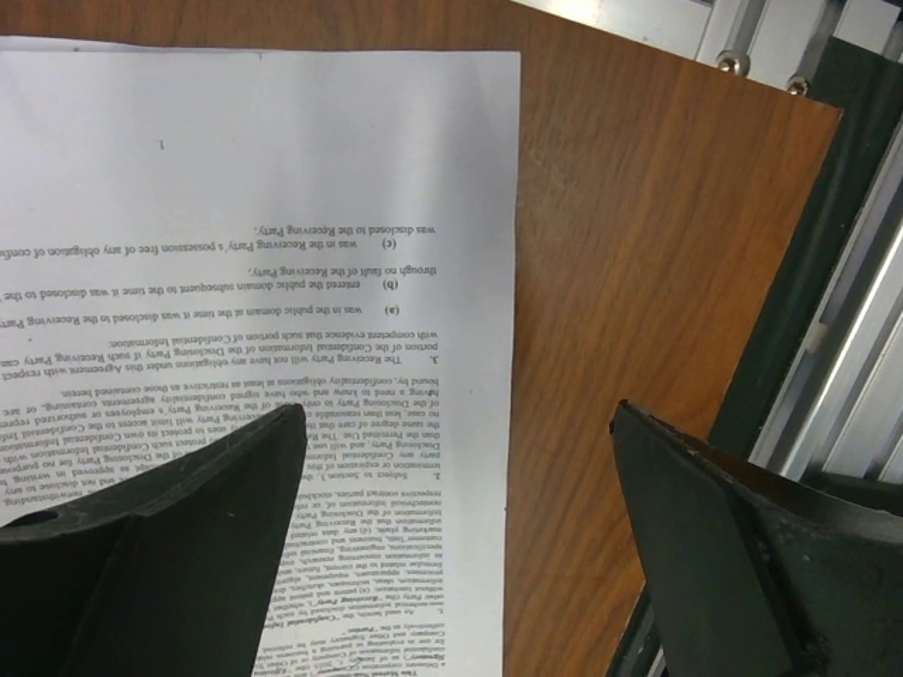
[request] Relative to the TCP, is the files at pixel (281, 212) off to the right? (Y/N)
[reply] N
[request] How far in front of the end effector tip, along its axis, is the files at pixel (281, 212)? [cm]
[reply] roughly 6.1 centimeters
